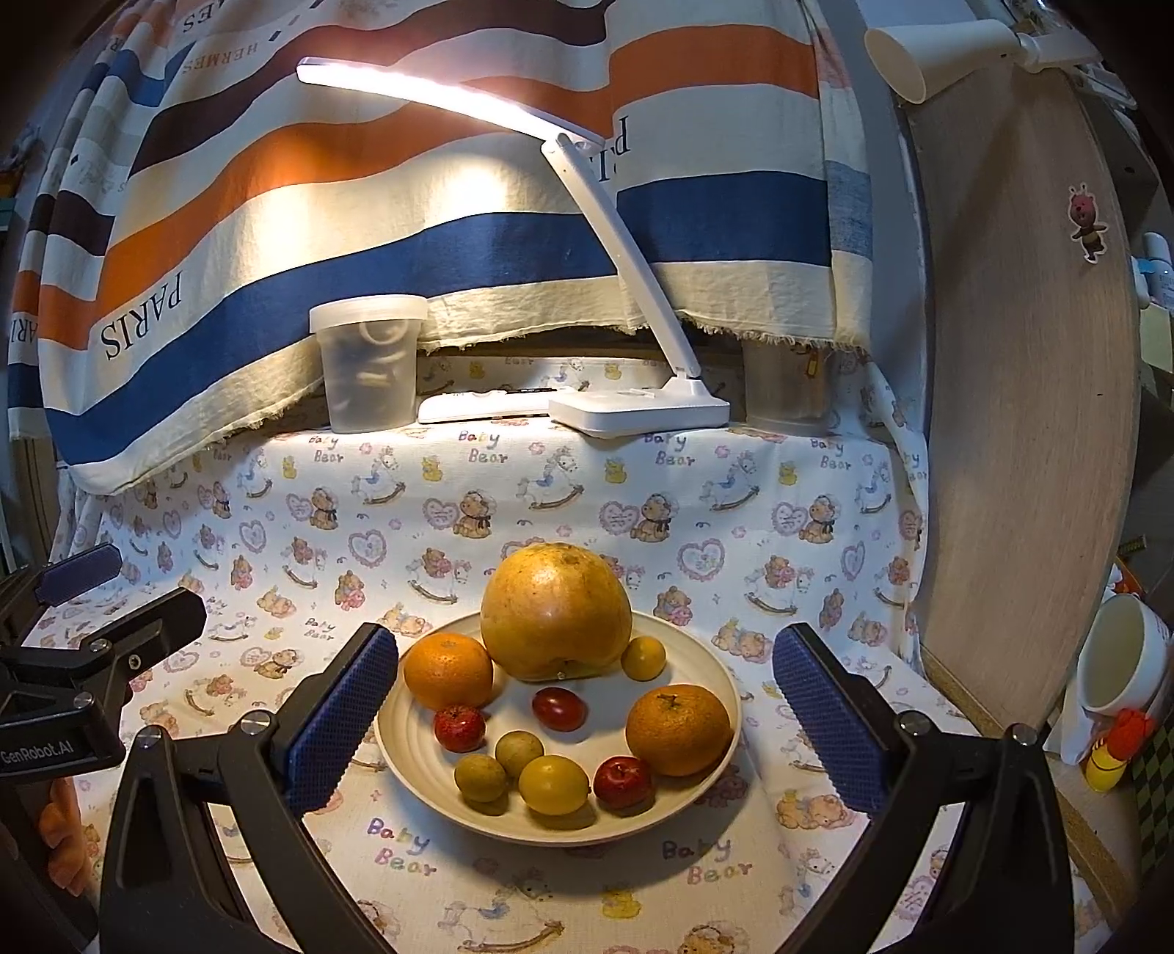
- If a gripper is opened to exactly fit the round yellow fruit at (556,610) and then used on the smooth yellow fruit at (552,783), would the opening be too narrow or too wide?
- Too wide.
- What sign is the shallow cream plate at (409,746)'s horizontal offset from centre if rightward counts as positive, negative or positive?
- Negative.
